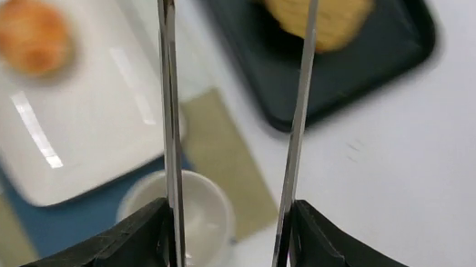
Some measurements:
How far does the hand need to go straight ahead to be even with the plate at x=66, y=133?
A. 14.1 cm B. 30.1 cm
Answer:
A.
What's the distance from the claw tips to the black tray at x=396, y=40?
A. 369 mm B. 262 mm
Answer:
A.
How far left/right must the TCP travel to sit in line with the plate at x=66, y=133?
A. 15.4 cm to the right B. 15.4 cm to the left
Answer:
B.
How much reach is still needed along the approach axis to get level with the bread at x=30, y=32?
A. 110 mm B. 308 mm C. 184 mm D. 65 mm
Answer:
C.
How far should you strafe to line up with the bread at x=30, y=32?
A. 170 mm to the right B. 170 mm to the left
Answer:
B.
